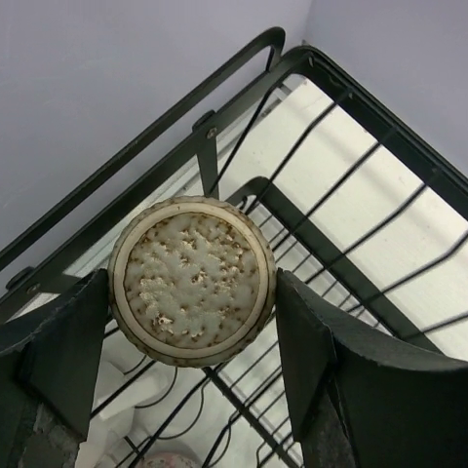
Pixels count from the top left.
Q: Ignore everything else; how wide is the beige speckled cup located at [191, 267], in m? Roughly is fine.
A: That'd be about 0.06 metres.
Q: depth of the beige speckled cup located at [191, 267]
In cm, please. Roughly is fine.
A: 15 centimetres or so.
